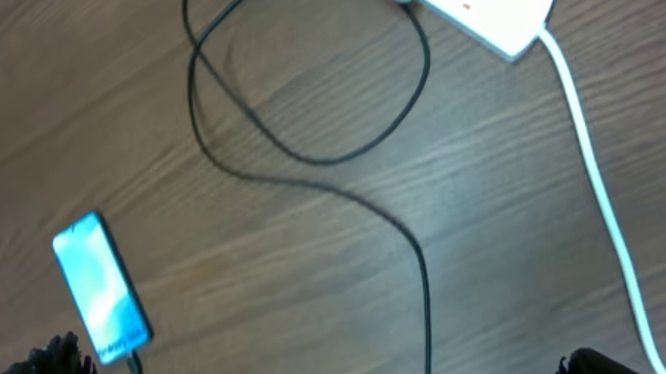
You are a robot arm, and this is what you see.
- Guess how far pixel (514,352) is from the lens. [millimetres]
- Close to 408 millimetres.
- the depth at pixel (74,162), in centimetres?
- Roughly 55.4 centimetres from the viewpoint.
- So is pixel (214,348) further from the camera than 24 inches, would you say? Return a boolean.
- false
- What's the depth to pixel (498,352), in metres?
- About 0.412 metres from the camera.
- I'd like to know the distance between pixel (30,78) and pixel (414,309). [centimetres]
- It comes to 52.5 centimetres.
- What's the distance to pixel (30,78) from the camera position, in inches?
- 22.8 inches, roughly.
